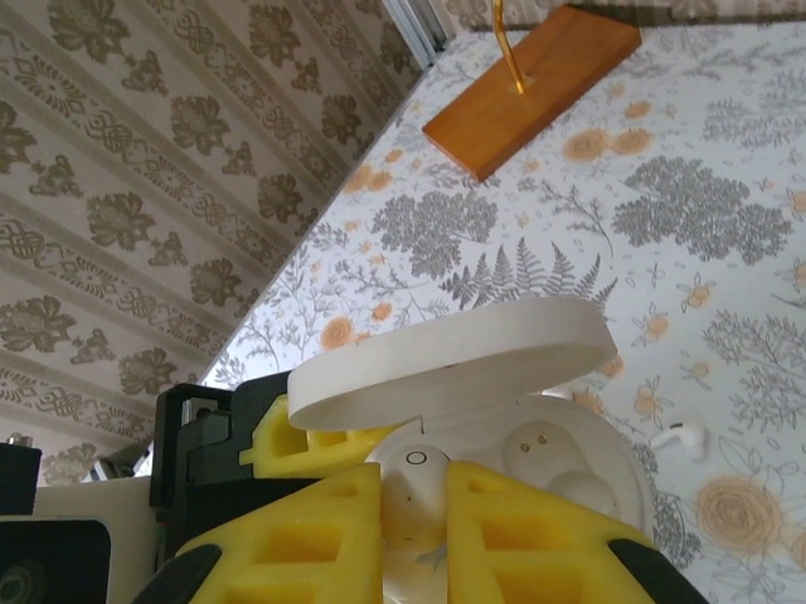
Prompt: By the rule that equal-sized things look smaller with distance, which of two equal-sized objects at these positions would seem largest, the lid or the white earbud at (693, 434)?
Response: The lid

Prompt: Sorting objects by depth in ascending order, with depth measured from the camera, which comes last, the lid or the white earbud at (693, 434)?
Response: The white earbud

Prompt: If the image's left-right axis were reversed, which side of the lid would the white earbud at (693, 434) be on: right or left?
Response: Left

Prompt: Starting your eye at the white earbud at (693, 434) in the image and moving it to the lid, does your gaze move right or left?
Response: Left

